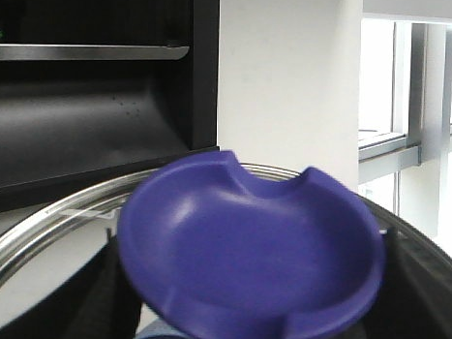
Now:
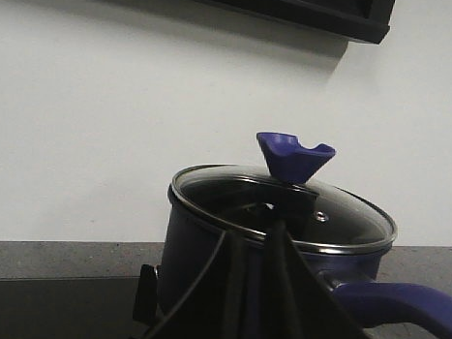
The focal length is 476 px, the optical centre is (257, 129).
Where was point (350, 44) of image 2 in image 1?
hidden
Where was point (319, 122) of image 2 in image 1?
hidden
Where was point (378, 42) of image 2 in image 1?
hidden
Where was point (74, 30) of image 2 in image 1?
out of view
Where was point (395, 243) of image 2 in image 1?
hidden
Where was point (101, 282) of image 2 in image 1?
out of view
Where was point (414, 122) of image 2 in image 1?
hidden
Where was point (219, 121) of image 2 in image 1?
hidden
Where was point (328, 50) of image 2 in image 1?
hidden
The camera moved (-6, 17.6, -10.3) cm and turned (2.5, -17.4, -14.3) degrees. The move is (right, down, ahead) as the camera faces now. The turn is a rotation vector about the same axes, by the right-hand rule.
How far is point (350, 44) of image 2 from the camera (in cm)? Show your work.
Same point in image 1: hidden, so can't triangulate
Depth ≈ 66.4 cm
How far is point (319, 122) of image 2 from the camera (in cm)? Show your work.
Same point in image 1: hidden, so can't triangulate
Depth ≈ 67.2 cm
